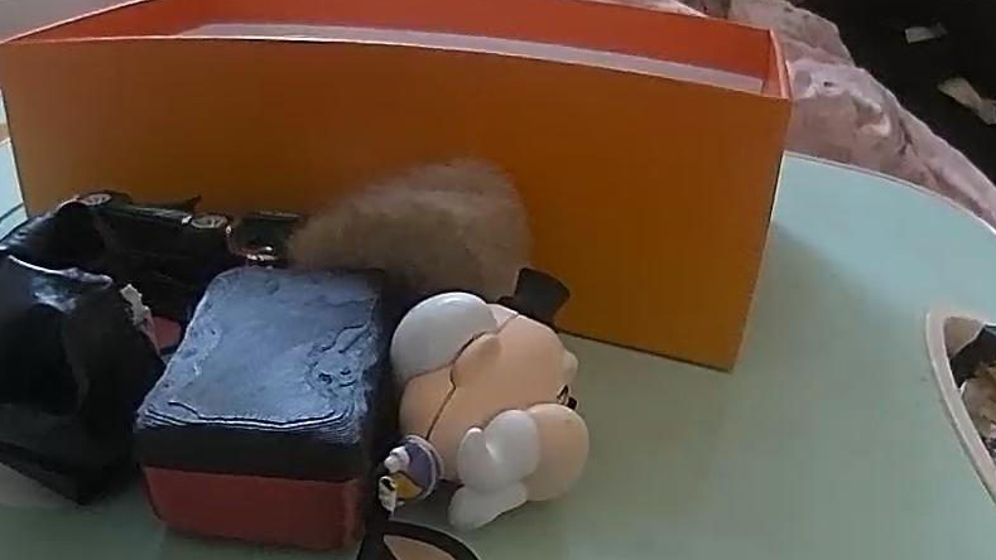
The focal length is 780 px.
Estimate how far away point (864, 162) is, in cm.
61.2
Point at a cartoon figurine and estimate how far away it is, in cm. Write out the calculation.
Location: (486, 402)
Endpoints: (481, 525), (496, 305)
Span in pixels = √((496 − 481)² + (525 − 305)²) = 221 px
Physical span ≈ 3.7 cm
Distance = focal length × physical span / span in pixels = 780 × 3.7 / 221 = 13.1 cm
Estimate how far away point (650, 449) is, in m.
0.153
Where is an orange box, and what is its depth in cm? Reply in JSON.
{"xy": [634, 129], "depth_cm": 15.2}
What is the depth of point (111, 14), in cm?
27.3
